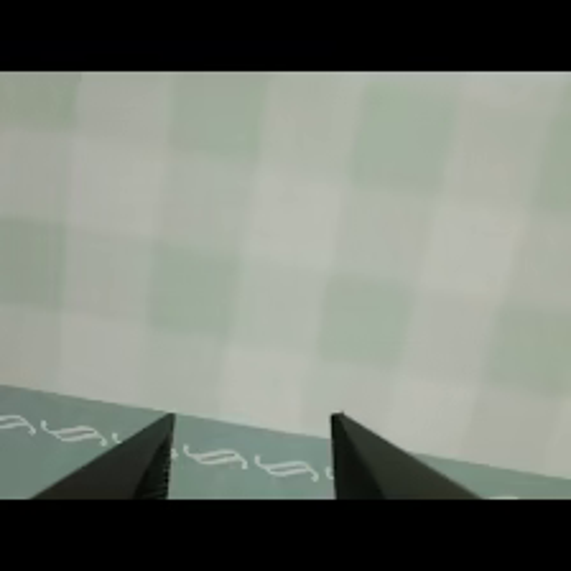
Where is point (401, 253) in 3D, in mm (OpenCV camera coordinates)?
(71, -30, 269)

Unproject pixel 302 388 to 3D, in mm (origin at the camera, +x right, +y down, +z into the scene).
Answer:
(26, 35, 285)

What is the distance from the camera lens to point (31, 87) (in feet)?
0.845

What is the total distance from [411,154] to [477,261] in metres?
0.058

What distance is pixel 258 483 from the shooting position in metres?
0.295

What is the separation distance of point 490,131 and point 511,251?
0.054 meters

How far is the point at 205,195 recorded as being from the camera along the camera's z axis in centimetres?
26.7

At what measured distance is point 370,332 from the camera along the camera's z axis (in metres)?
0.277

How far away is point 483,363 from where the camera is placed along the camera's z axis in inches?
10.86

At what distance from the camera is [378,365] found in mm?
280

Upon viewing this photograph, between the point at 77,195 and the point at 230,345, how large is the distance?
0.328 ft

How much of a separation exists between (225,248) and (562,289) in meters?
0.155

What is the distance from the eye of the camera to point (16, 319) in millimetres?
286

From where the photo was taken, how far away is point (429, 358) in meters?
0.278

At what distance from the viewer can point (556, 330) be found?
0.272 meters

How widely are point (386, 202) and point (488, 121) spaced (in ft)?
0.177

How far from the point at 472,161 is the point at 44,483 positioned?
260 mm

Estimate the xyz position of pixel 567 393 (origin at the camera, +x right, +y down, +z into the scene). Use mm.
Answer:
(151, 36, 278)
